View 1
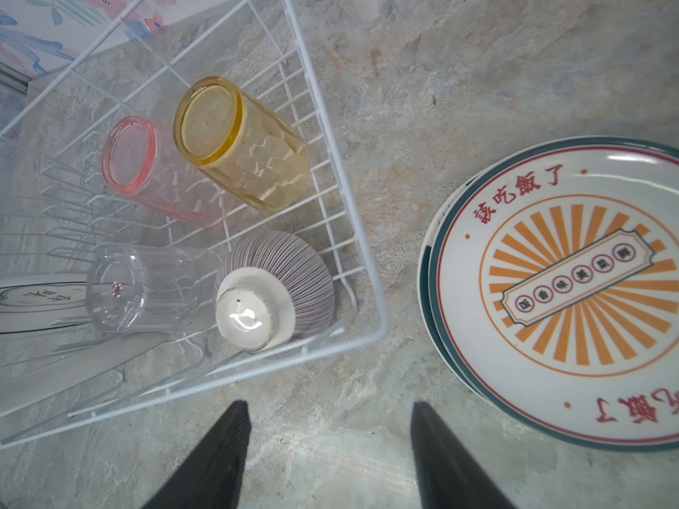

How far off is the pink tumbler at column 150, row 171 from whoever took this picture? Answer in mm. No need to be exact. 228 mm
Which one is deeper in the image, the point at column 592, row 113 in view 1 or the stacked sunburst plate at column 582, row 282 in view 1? The point at column 592, row 113 in view 1
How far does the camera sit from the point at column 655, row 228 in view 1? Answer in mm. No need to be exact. 176 mm
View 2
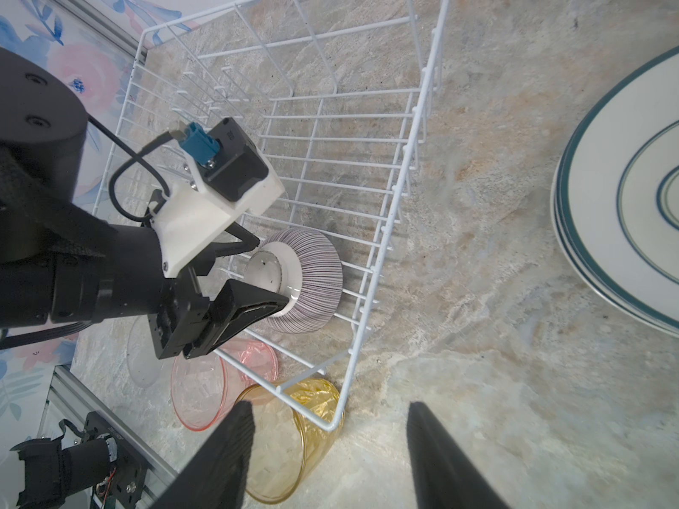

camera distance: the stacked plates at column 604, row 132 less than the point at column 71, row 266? No
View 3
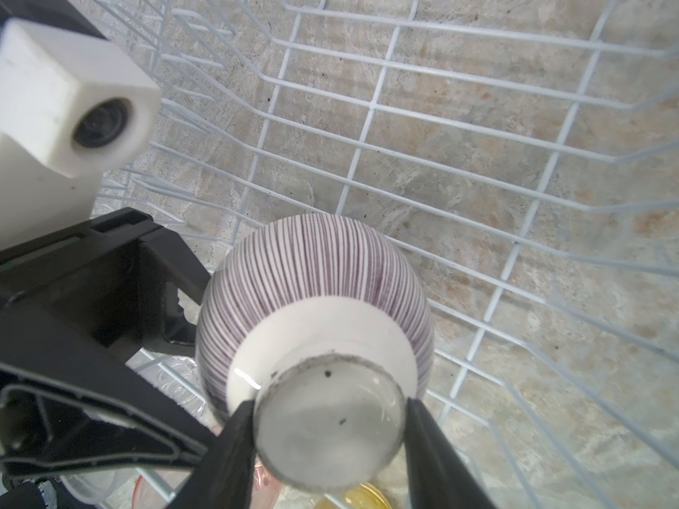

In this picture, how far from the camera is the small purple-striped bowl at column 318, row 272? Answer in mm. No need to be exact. 100 mm
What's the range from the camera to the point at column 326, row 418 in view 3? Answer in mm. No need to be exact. 87 mm
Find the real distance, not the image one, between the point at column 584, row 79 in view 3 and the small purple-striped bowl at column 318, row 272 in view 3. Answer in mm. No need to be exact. 201 mm
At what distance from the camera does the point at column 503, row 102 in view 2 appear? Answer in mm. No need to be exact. 272 mm
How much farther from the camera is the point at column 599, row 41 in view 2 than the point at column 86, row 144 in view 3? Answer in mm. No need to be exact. 162 mm
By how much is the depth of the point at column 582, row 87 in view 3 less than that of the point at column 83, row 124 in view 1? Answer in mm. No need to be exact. 294 mm
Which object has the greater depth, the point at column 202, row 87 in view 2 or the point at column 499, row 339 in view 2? The point at column 202, row 87 in view 2
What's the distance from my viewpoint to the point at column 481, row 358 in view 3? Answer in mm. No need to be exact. 196 mm
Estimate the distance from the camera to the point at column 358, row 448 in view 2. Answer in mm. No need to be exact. 285 mm
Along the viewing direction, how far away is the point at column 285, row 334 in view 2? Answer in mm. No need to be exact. 348 mm
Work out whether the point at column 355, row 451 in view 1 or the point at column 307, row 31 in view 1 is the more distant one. The point at column 307, row 31 in view 1
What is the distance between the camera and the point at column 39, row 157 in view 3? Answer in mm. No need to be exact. 72 mm
